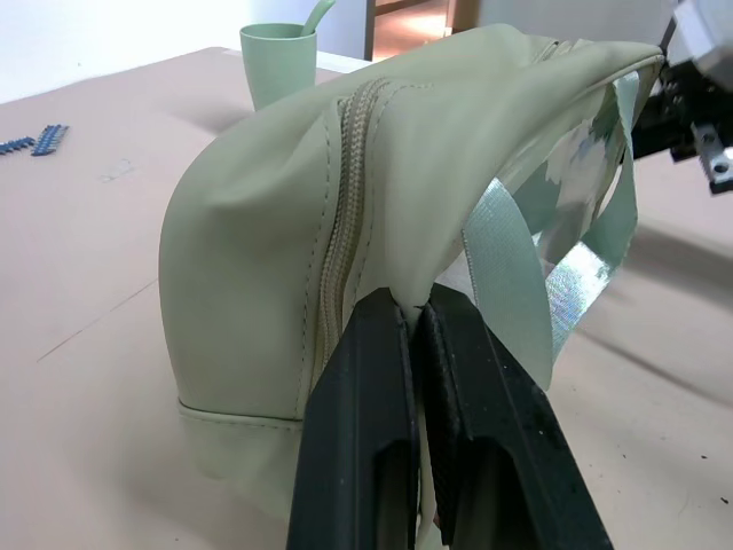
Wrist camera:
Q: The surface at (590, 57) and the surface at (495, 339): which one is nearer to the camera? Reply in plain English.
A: Of the surface at (590, 57) and the surface at (495, 339), the lower depth value goes to the surface at (495, 339).
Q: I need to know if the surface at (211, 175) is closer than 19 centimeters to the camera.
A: yes
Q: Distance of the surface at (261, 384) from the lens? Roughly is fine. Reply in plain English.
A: The camera depth at the surface at (261, 384) is 13 centimeters.
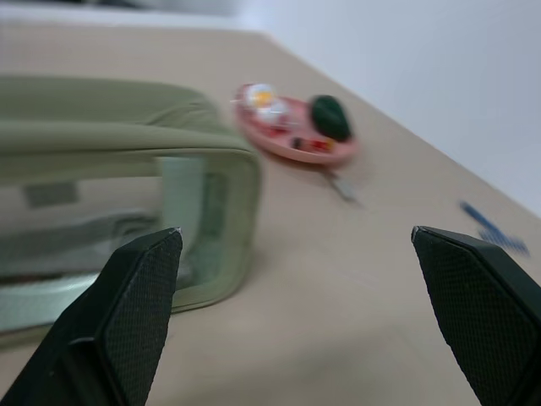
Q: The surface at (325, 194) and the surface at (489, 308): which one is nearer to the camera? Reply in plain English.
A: Of the surface at (325, 194) and the surface at (489, 308), the lower depth value goes to the surface at (489, 308).
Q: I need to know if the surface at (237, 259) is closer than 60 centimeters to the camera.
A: yes
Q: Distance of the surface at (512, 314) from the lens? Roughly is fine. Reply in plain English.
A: The camera depth at the surface at (512, 314) is 6 centimeters.
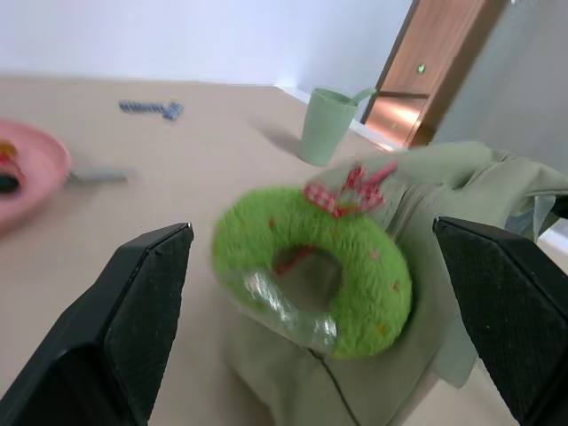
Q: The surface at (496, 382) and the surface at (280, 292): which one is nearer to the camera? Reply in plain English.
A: Of the surface at (496, 382) and the surface at (280, 292), the lower depth value goes to the surface at (496, 382).
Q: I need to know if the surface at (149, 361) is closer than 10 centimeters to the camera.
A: yes
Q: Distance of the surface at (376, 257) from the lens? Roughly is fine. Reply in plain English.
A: The camera depth at the surface at (376, 257) is 13 centimeters.
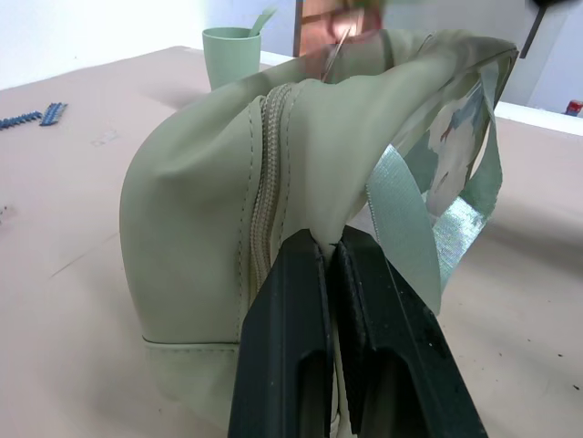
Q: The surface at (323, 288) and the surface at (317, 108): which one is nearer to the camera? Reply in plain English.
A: Of the surface at (323, 288) and the surface at (317, 108), the lower depth value goes to the surface at (323, 288).
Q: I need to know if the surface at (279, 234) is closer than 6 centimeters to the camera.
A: no
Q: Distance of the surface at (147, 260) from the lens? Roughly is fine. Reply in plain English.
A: The camera depth at the surface at (147, 260) is 12 centimeters.
